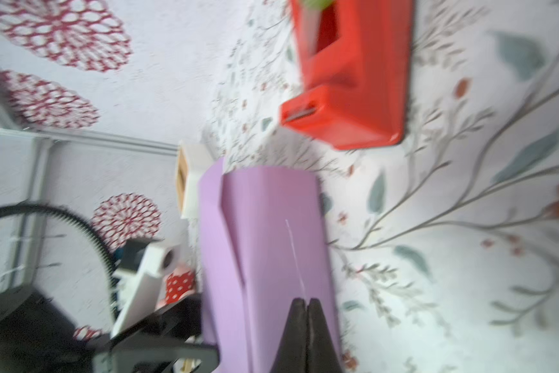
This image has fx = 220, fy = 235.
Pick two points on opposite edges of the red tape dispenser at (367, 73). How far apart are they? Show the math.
Actual size ≈ 7.0 cm
Edge pixels: (301, 68), (408, 77)
Size in pixels = sqrt((408 - 301)^2 + (77 - 68)^2) = 107 px
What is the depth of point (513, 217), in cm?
10.0
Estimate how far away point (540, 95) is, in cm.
9.5
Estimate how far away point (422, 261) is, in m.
0.13
